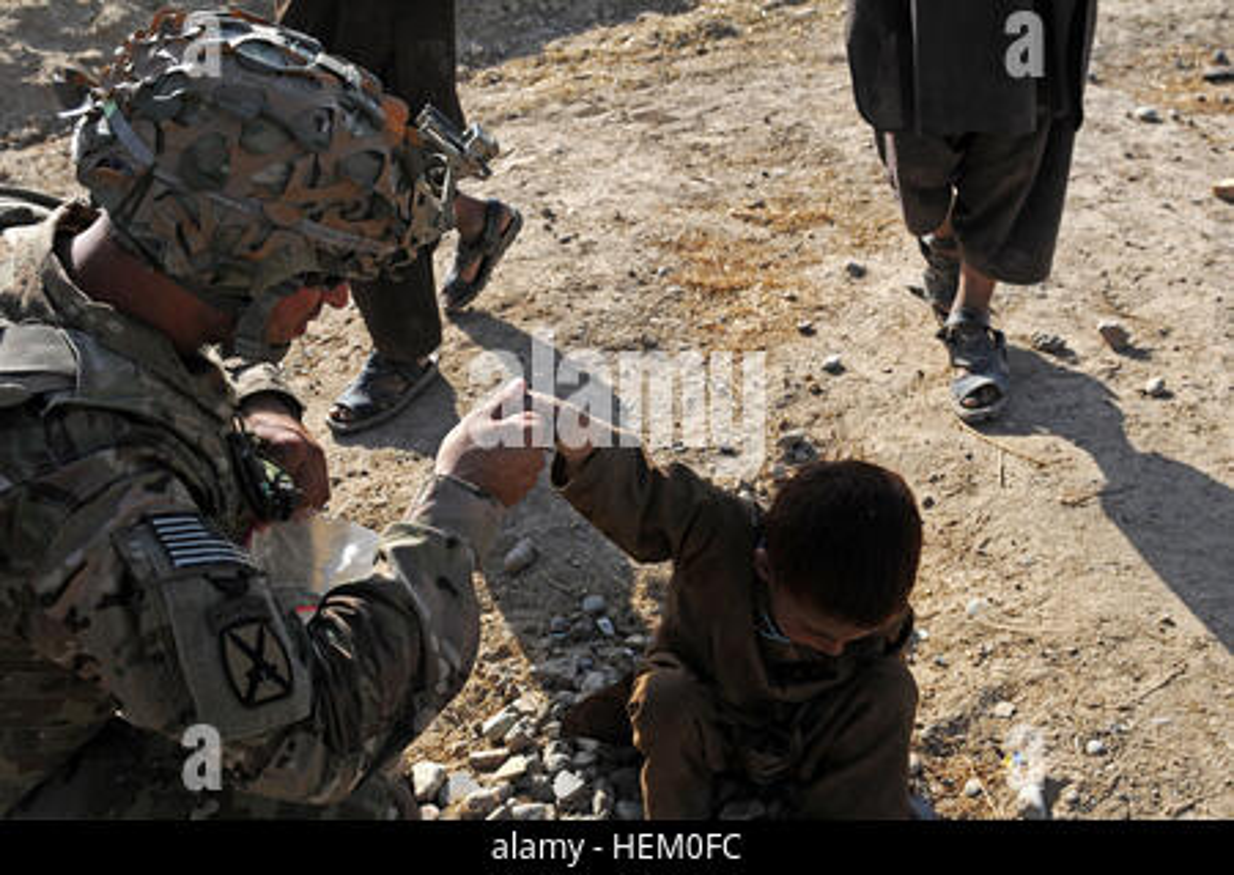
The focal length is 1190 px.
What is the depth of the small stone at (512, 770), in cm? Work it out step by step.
Endpoints: (499, 780), (532, 755)
Actual span ≈ 9.7 cm
Span in the image = √((532 − 499)² + (780 − 755)²) = 41 px
Depth = focal length × actual span / span in the image = 1190 × 9.7 / 41 = 281.5 cm
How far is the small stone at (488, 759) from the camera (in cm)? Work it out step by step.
Endpoints: (467, 762), (509, 756)
Actual span ≈ 10.3 cm
Span in the image = √((509 − 467)² + (762 − 756)²) = 42 px
Depth = focal length × actual span / span in the image = 1190 × 10.3 / 42 = 291.8 cm
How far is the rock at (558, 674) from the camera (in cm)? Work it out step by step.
Endpoints: (531, 672), (578, 672)
Actual span ≈ 12.0 cm
Span in the image = 578 − 531 = 47 px
Depth = focal length × actual span / span in the image = 1190 × 12.0 / 47 = 303.8 cm
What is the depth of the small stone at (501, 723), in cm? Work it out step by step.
Endpoints: (510, 709), (486, 739)
Actual span ≈ 9.3 cm
Span in the image = √((510 − 486)² + (739 − 709)²) = 38 px
Depth = focal length × actual span / span in the image = 1190 × 9.3 / 38 = 291.2 cm
